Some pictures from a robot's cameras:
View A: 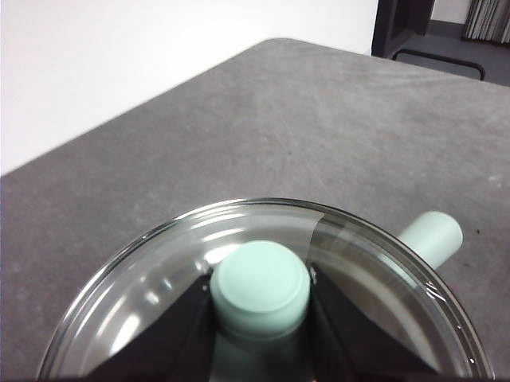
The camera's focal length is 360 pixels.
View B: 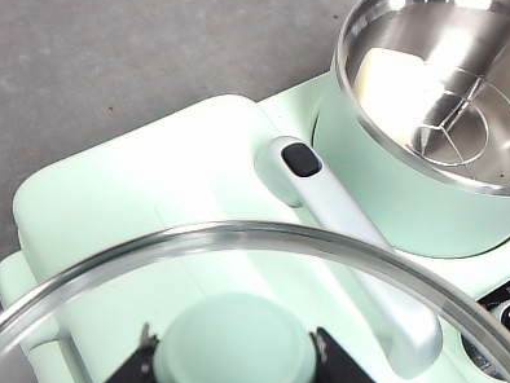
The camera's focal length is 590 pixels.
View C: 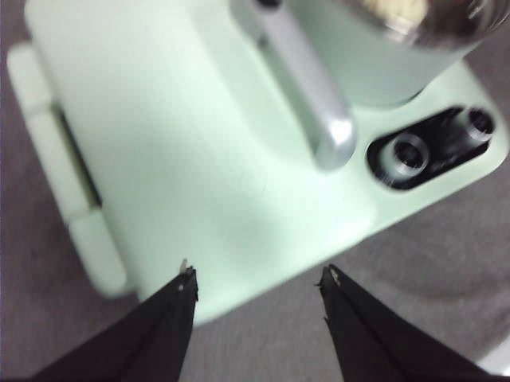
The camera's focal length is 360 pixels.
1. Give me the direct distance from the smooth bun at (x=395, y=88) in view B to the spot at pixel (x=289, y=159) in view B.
9.4 cm
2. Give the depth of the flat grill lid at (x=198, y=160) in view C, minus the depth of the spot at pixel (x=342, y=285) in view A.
5.0 cm
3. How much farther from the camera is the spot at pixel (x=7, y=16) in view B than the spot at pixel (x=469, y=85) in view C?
16.3 cm
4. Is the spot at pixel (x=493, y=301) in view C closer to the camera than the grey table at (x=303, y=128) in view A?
yes
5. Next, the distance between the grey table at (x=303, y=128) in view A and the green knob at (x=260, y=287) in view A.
46.9 cm
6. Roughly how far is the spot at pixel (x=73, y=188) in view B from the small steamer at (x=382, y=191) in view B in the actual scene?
17.5 cm
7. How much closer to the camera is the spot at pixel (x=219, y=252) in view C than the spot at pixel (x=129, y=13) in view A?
32.8 cm
